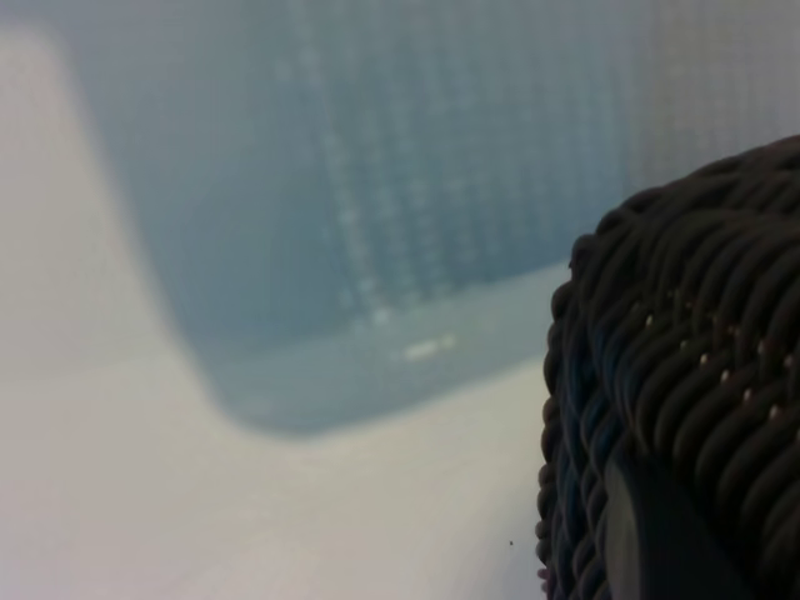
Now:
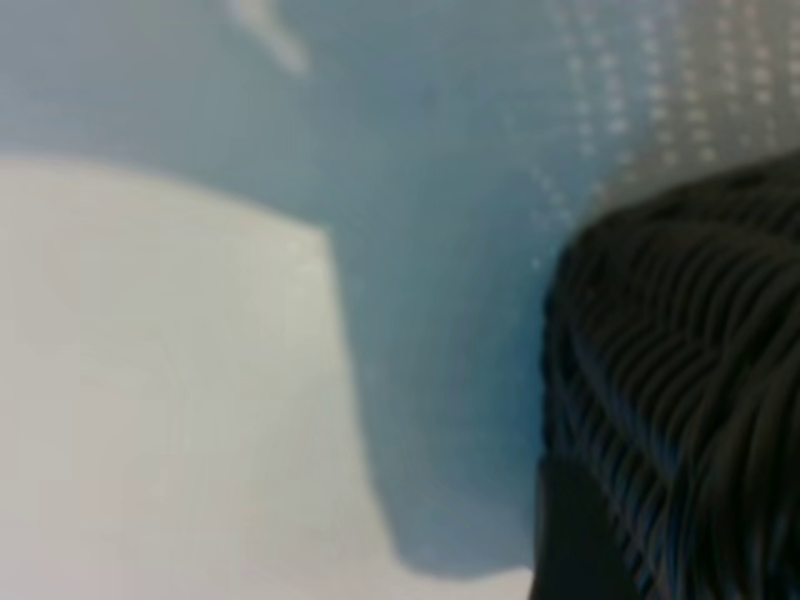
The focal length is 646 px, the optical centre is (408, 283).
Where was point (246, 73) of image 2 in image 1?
[234, 89]
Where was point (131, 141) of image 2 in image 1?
[168, 131]
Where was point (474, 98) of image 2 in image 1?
[380, 104]
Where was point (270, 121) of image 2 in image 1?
[250, 119]
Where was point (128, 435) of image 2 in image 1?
[164, 344]
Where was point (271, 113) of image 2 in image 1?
[251, 114]
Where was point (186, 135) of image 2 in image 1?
[200, 127]
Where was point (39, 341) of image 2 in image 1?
[109, 266]
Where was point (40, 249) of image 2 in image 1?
[113, 201]
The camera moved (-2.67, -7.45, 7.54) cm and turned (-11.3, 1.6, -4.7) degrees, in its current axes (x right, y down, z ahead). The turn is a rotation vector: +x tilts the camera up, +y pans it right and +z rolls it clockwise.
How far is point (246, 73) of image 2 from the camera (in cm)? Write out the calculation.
Same point in image 1: (234, 89)
Lens distortion: small
Corrected for the turn = (234, 89) rotated by (11.3, -1.6, 4.7) degrees = (222, -79)
Parallax in y = -79 − 73 = -152 px
Pixels from centre = -79 − 283 = -362 px
Depth = (focal length × move down − pixels from centre × move ahead) / parallax = (646 × (-7.45) − (-362) × 7.54) / (-152) = (-4812.7 − (-2729.48)) / (-152) = -2083.22 / (-152) = 13.7 cm
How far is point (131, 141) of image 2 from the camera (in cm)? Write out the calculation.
Same point in image 1: (168, 131)
Lens distortion: small
Corrected for the turn = (168, 131) rotated by (11.3, -1.6, 4.7) degrees = (149, -37)
Parallax in y = -37 − 141 = -178 px
Pixels from centre = -37 − 283 = -320 px
Depth = (focal length × move down − pixels from centre × move ahead) / parallax = (646 × (-7.45) − (-320) × 7.54) / (-178) = (-4812.7 − (-2412.8)) / (-178) = -2399.9 / (-178) = 13.5 cm
